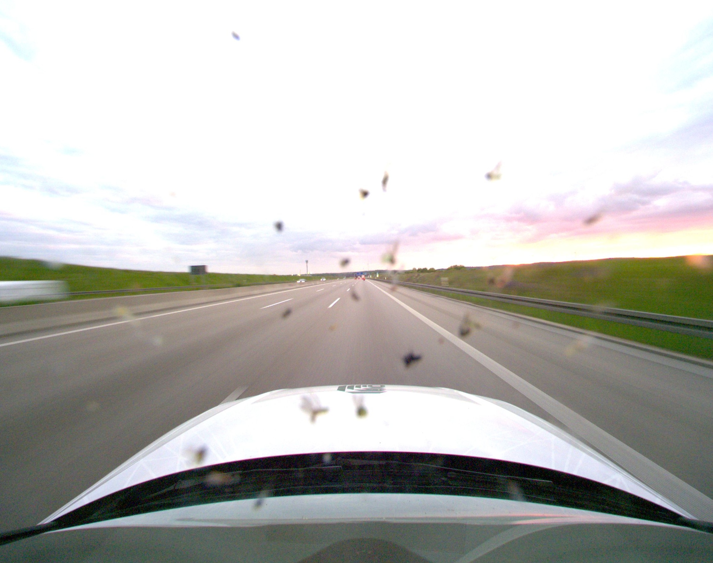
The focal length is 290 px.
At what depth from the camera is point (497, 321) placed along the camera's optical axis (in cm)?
934

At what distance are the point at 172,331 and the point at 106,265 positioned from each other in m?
45.9

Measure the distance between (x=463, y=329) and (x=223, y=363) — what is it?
609cm

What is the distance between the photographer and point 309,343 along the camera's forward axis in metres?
6.85

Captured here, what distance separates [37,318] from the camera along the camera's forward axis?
9.20m

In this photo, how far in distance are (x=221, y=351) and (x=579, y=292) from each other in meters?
12.7

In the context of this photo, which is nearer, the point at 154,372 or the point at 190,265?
the point at 154,372

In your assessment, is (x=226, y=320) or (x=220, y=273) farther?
(x=220, y=273)

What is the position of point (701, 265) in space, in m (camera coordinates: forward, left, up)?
(8.55, -10.13, 0.46)

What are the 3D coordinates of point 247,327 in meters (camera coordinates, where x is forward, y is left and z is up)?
(9.17, 3.40, -1.41)

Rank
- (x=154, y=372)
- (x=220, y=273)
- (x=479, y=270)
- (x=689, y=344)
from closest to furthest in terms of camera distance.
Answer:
(x=154, y=372), (x=689, y=344), (x=479, y=270), (x=220, y=273)

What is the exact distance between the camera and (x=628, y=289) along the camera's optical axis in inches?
377

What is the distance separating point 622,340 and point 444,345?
3.75 meters

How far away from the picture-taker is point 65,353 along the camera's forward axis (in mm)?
6292

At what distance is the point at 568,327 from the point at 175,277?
199 feet

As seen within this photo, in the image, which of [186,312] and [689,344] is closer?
[689,344]

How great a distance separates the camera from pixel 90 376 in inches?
188

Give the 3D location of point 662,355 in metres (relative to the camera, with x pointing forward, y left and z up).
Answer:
(5.33, -5.56, -1.31)

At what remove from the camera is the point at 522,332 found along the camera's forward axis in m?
7.68

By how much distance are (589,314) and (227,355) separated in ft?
27.5

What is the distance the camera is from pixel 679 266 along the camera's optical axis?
29.2 ft

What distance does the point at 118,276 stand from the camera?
41.8 m

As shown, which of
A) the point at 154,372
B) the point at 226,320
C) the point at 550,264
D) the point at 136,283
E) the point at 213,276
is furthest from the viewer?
the point at 213,276
